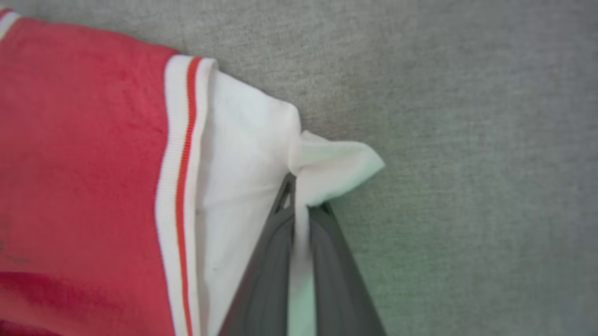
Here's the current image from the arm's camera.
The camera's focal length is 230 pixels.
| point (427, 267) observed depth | 0.094 metres |
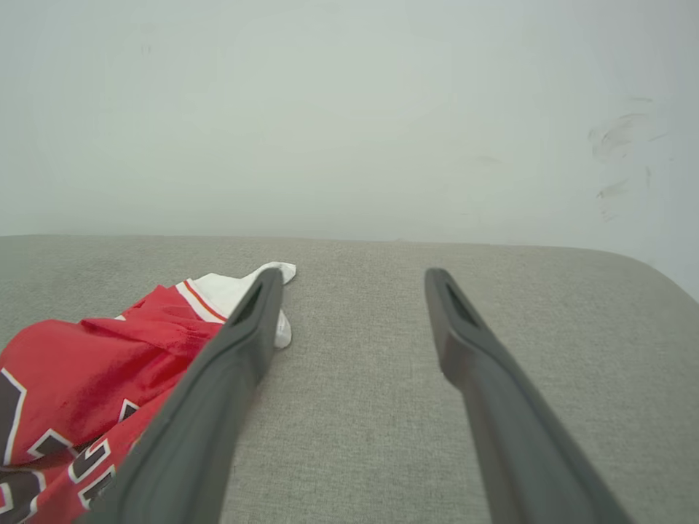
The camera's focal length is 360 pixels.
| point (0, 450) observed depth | 0.173 metres |
